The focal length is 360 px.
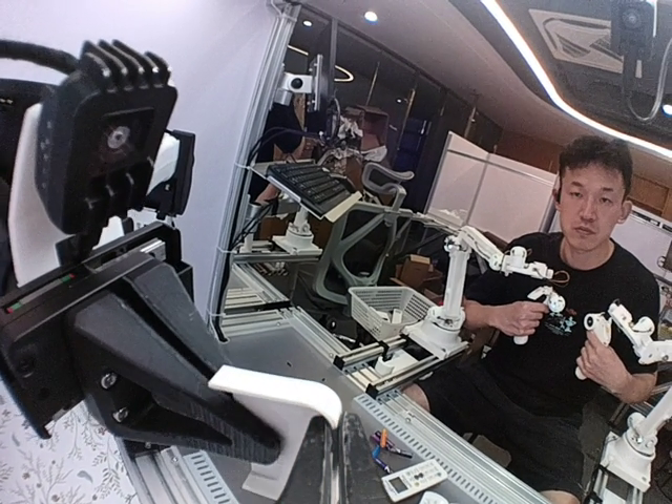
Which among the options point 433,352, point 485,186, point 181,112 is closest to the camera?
point 181,112

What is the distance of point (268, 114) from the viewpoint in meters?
0.675

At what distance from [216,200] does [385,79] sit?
13.989ft

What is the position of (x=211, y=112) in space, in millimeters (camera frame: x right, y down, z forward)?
(-228, -251, 615)

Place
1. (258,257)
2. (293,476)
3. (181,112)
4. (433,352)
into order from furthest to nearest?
(258,257) > (433,352) > (181,112) > (293,476)

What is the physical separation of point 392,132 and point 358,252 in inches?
126.87

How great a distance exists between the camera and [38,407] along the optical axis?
88mm

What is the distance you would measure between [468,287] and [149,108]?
3.403 feet

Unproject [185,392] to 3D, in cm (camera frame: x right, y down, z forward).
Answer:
(-4.4, 4.3, 9.5)

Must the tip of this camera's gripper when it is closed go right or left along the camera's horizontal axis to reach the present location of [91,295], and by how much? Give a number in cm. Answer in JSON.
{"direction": "left", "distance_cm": 8.2}

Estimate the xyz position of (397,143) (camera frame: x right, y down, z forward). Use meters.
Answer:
(0.891, -1.426, 4.765)

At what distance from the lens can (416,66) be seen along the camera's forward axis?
166.54 inches

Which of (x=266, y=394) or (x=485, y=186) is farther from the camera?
(x=485, y=186)

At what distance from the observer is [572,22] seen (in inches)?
64.75

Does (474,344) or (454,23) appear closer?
(474,344)

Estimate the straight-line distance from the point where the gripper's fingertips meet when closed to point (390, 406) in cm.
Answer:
68.4

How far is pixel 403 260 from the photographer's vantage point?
2.902 metres

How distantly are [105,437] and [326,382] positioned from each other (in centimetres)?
45.5

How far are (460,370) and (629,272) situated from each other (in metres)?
0.531

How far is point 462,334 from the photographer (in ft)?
3.218

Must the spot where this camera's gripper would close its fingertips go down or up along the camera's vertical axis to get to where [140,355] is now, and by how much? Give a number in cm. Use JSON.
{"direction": "up", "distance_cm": 1.9}

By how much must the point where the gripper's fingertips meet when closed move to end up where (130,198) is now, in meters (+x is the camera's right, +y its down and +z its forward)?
(-0.064, -0.068, 0.007)

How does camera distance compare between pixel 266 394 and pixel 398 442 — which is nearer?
pixel 266 394

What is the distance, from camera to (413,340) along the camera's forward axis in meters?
0.972

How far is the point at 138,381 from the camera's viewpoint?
94 mm

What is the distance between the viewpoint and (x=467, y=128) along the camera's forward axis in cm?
486.3

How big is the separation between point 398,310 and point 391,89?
12.518 feet
